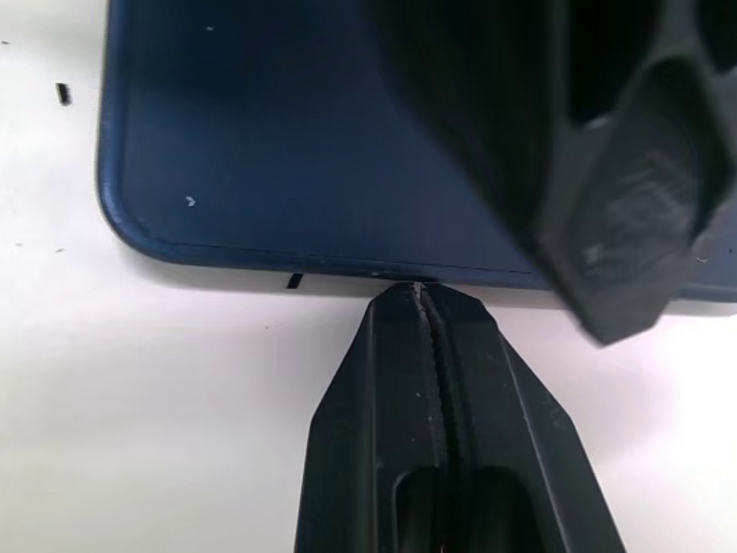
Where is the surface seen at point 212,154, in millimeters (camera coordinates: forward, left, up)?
(82, 24, 19)

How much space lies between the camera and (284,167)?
8.5 centimetres

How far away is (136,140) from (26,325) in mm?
33

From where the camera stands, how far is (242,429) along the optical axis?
0.09 metres

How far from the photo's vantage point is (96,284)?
0.09m

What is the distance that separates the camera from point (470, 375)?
6.6cm

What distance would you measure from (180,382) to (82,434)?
1.6cm

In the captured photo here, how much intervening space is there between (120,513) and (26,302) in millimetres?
36

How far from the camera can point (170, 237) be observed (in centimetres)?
8.0

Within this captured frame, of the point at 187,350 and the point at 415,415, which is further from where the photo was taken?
the point at 187,350

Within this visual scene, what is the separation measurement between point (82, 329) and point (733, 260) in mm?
142

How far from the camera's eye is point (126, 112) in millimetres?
78

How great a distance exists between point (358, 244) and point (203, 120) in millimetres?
30

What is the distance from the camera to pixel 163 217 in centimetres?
8.0

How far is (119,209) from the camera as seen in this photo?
80 mm

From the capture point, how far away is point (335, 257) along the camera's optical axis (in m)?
0.09

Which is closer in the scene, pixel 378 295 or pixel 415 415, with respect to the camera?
pixel 415 415

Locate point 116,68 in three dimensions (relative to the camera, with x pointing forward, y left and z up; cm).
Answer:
(7.8, 3.6, 3.0)

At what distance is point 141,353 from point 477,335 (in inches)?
2.11

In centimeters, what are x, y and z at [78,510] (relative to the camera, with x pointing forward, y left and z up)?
(8.3, 4.4, -3.6)
